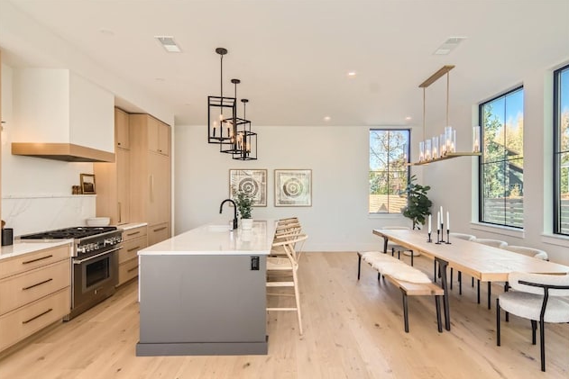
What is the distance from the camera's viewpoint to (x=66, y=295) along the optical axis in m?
3.08

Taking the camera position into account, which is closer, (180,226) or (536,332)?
(536,332)

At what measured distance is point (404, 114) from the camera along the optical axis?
19.8 feet

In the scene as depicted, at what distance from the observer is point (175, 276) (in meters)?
2.49

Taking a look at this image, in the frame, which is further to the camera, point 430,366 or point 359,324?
point 359,324

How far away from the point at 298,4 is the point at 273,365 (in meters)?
2.86

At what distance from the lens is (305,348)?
2623 millimetres

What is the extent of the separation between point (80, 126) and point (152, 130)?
1756 mm

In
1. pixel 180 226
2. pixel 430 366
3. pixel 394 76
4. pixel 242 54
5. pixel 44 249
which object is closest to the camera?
pixel 430 366

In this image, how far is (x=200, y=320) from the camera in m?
2.50

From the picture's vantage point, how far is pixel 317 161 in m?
6.99

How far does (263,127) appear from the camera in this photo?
695 cm

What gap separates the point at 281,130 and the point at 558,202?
194 inches

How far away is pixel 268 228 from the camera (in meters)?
4.09

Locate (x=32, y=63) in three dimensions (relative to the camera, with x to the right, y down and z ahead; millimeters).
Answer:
(-2515, -1262, 3053)

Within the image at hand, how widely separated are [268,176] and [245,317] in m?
4.63

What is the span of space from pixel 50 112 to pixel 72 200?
4.17 ft

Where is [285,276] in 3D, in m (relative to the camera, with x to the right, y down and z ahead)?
(0.01, 1.30, 4.54)

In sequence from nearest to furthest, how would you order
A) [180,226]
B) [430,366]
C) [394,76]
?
[430,366], [394,76], [180,226]

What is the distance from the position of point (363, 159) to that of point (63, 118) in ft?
18.4

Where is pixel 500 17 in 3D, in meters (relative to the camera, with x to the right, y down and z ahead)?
(1.87, -1.49, 2.65)

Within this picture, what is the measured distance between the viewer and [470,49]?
3.23 meters

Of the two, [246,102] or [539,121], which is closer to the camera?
[539,121]
